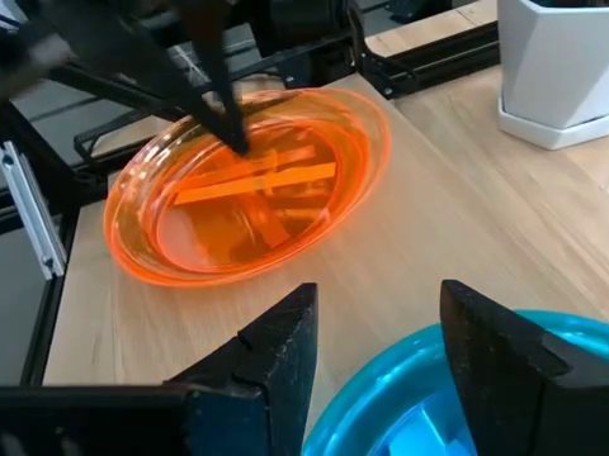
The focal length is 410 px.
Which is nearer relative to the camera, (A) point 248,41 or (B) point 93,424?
(B) point 93,424

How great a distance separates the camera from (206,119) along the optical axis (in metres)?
0.203

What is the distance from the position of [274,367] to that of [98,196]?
1.799 feet

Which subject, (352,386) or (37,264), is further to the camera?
(37,264)

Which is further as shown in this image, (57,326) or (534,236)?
(57,326)

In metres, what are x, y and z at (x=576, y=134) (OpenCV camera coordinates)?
(0.273, -0.094, 0.389)

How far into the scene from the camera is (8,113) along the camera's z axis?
1.482 ft

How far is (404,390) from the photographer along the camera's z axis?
0.460 ft

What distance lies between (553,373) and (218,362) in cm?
5.1

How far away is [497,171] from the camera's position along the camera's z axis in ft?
1.327

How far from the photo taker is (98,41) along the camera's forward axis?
173 millimetres

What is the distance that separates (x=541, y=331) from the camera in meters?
0.072

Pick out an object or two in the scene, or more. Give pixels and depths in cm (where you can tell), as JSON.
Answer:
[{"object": "teal-blue plate", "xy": [418, 395], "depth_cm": 14.1}, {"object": "orange plate", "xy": [251, 190]}, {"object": "light-wood shelf", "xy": [448, 215]}]

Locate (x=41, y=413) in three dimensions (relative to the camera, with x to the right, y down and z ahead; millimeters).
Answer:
(-23, 16, 38)

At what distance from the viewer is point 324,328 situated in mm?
180

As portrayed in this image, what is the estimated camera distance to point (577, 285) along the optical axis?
30.7cm

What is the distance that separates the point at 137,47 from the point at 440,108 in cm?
40.0

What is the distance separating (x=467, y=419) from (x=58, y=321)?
442 mm
